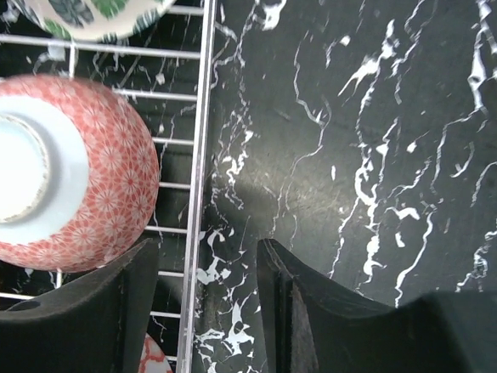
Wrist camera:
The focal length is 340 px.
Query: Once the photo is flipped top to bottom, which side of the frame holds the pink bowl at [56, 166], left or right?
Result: Left.
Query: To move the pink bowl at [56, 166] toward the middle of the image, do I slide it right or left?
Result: Right.
